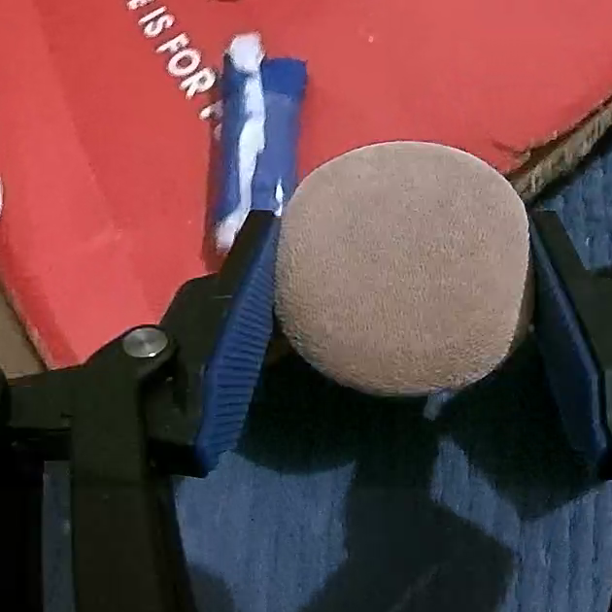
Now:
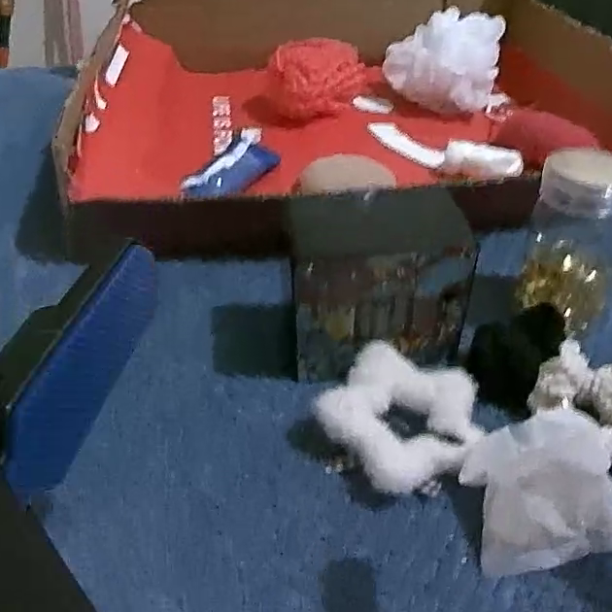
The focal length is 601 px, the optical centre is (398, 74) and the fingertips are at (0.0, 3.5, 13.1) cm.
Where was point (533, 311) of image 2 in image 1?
out of view
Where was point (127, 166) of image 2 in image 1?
[90, 236]
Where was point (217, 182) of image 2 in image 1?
[267, 190]
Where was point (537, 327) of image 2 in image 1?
out of view
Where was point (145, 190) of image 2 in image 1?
[158, 275]
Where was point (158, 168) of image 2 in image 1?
[134, 196]
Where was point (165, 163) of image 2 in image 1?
[135, 173]
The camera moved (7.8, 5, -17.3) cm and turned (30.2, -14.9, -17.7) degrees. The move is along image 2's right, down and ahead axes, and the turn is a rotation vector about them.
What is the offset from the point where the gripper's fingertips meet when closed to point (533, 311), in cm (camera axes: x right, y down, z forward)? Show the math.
In image 1: out of view, so can't triangulate
Estimated depth ≈ 21.9 cm
Right of the camera ≈ 5.3 cm
Down from the camera ≈ 9.3 cm
From the fingertips = (right, down, depth) - fingertips = (5.3, 9.3, 21.9) - (0.0, 3.5, 13.1) = (5.3, 5.8, 8.8) cm
Between the fingers? no
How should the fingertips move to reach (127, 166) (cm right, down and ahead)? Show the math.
In image 1: (90, 236)
Lens distortion: significant, but it mostly cancels in the depth
With the camera's turn undone = (90, 236) rotated by (-30.2, 14.9, 17.7) degrees = (121, 510)
Disparity in y = 510 - 166 = 344 px
Pixels from centre = 510 - 74 = 436 px
Depth = (focal length × move down - pixels from centre × move ahead) / disparity = (601 × 5 - 436 × (-17.3)) / 344 = (3005 - (-7542.8)) / 344 = 10547.8 / 344 = 30.7 cm
Right of the camera ≈ -15.0 cm
Down from the camera ≈ 5.1 cm
From the fingertips = (right, down, depth) - fingertips = (-15.0, 5.1, 30.7) - (0.0, 3.5, 13.1) = (-15.0, 1.6, 17.6) cm
Between the fingers? no
